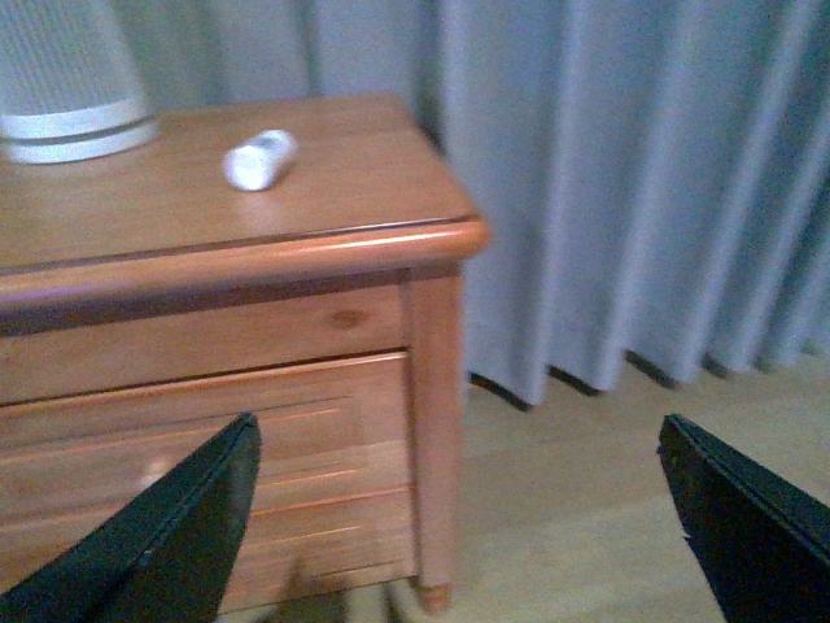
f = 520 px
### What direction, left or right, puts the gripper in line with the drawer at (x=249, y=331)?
Left.

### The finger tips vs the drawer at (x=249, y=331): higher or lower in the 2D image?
Lower.

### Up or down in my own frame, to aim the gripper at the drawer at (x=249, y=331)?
Down.

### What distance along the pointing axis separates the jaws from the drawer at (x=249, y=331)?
20.5 cm.

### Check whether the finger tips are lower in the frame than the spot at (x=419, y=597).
No.

